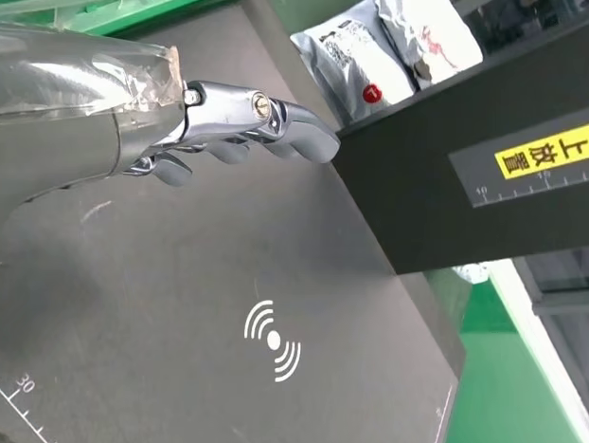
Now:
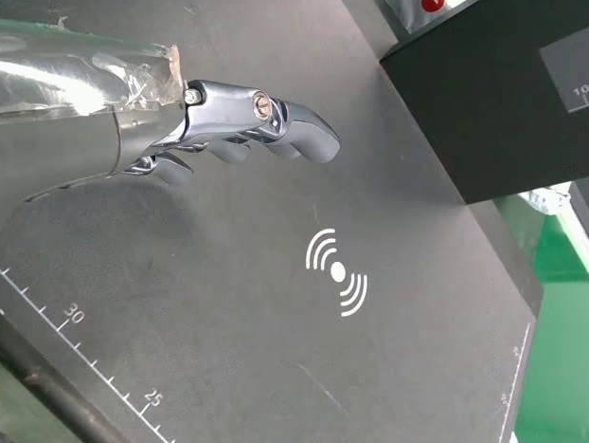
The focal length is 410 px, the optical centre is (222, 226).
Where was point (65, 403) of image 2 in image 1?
out of view
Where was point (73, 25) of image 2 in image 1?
hidden
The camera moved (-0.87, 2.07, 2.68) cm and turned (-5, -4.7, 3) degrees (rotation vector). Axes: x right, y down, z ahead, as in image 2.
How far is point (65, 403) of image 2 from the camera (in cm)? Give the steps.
Match in image 1: out of view, so can't triangulate
Depth ≈ 14.5 cm
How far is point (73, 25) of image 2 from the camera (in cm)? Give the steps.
Match in image 1: hidden, so can't triangulate
Depth ≈ 17.3 cm
